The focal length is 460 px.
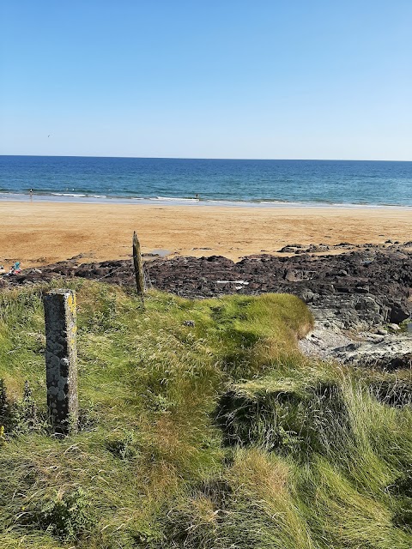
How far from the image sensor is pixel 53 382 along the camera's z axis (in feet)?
17.0

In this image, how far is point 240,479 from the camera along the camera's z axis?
4457 millimetres

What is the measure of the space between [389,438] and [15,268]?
16.5 meters

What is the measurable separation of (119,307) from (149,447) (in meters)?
4.34

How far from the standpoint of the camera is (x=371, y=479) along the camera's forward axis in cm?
461

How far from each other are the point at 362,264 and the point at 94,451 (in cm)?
1636

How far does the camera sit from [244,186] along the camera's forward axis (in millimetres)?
78188

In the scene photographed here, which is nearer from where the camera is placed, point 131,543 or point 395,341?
point 131,543

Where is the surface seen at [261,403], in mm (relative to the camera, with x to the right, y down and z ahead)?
(733, 1709, 6105)

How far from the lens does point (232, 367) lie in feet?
24.5

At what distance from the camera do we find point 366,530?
397cm

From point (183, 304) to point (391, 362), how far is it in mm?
4380

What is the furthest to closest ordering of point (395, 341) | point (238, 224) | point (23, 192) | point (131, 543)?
point (23, 192)
point (238, 224)
point (395, 341)
point (131, 543)

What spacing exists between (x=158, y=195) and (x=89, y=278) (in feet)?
150

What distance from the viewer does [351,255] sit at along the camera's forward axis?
21.3m

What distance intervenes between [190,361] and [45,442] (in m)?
2.89

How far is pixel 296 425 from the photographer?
557 centimetres

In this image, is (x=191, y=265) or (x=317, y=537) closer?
(x=317, y=537)

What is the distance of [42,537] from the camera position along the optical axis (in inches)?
150

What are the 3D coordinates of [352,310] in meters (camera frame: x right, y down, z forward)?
(4.07, 0.99, 12.83)

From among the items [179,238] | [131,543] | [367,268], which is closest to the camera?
[131,543]

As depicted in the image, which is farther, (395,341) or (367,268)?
(367,268)

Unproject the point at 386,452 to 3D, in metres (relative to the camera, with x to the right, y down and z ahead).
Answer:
(1.95, 1.92, 4.98)
